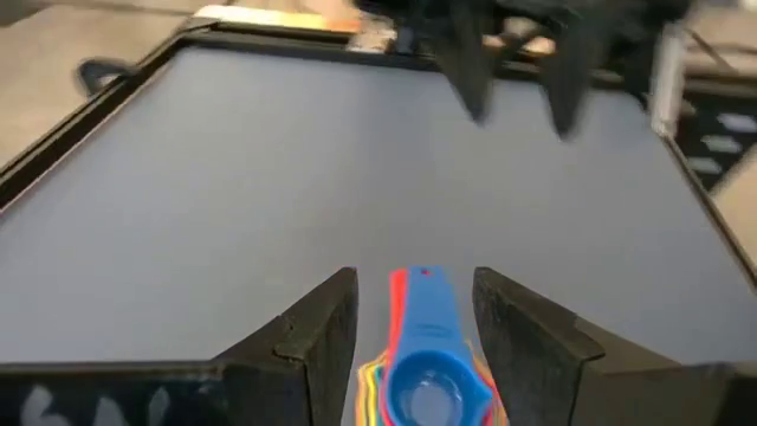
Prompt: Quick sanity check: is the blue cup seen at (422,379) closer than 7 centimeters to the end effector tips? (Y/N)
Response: N

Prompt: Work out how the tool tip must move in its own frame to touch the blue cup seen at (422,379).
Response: right: 1.4 centimeters; down: 11.1 centimeters; forward: 8.2 centimeters

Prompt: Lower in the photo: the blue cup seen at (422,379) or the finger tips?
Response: the blue cup seen at (422,379)

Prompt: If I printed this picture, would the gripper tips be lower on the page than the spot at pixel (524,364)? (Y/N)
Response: N

